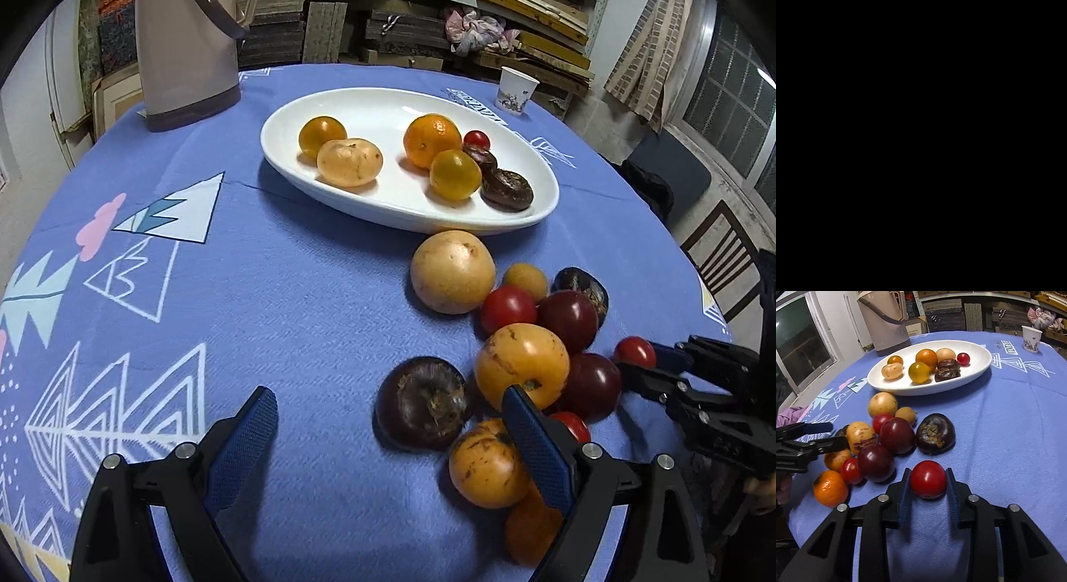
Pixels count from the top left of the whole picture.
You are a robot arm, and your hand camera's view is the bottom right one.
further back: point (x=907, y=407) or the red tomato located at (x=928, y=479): Point (x=907, y=407).
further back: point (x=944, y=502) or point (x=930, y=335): Point (x=930, y=335).
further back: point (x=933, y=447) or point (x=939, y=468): Point (x=933, y=447).
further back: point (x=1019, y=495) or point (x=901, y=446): Point (x=901, y=446).
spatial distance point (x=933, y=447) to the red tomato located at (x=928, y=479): 4.2 centimeters.
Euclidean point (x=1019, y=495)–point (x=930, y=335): 67.4 centimeters.
